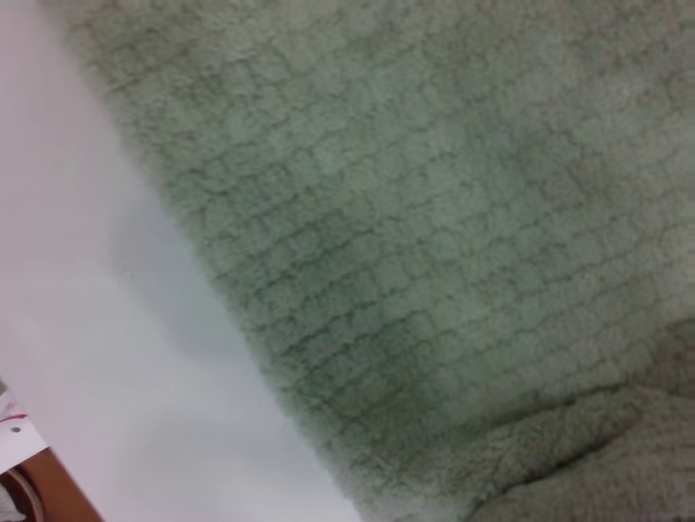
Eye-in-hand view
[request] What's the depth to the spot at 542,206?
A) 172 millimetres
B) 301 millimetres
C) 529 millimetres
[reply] A
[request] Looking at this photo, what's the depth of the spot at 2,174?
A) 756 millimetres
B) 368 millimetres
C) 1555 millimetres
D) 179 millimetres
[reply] D
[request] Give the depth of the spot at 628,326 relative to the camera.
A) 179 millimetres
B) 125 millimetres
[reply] A
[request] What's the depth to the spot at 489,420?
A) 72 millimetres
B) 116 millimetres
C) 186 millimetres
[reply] C
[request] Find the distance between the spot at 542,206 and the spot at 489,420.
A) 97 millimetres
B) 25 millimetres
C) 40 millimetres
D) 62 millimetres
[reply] D
